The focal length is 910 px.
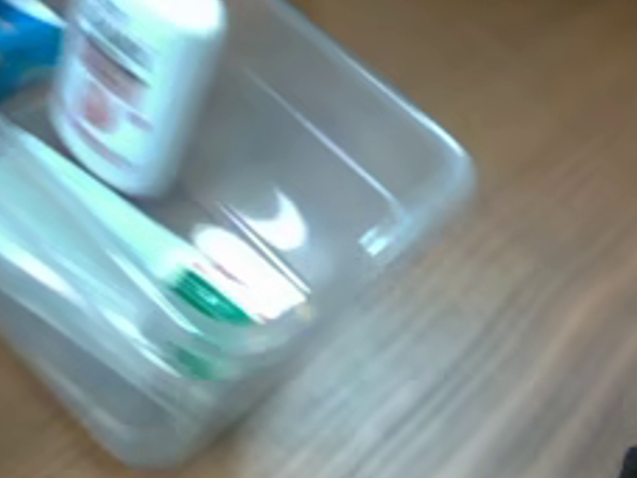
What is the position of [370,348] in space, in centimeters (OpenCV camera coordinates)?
(1.9, 4.3, 37.2)

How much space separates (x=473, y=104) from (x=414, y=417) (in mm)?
208

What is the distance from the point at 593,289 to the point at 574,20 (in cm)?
23.3

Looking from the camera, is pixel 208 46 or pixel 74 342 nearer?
pixel 74 342

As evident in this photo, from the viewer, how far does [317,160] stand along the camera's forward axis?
0.344 metres

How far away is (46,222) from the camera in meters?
0.250

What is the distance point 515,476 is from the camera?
0.360 metres

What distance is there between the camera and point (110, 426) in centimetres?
29.0

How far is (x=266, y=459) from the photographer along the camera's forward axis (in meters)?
0.323

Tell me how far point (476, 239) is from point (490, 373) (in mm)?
73

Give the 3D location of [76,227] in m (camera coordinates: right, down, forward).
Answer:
(-0.065, -0.003, 0.238)

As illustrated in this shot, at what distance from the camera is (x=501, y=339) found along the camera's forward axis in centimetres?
40.1

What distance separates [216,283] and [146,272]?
8.3 centimetres

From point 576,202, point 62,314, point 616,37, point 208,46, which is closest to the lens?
point 62,314

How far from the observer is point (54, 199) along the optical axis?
9.42 inches

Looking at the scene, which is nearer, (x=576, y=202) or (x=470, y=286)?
(x=470, y=286)

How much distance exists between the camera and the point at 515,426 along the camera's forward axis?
0.374m

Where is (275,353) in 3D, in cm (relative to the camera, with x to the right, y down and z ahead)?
(-1.3, 3.1, 25.4)

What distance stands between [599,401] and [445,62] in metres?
0.210

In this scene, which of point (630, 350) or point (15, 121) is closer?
point (15, 121)

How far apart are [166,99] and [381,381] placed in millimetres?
137

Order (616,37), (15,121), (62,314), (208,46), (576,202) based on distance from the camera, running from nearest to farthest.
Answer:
(62,314) < (208,46) < (15,121) < (576,202) < (616,37)

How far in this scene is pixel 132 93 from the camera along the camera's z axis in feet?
1.064
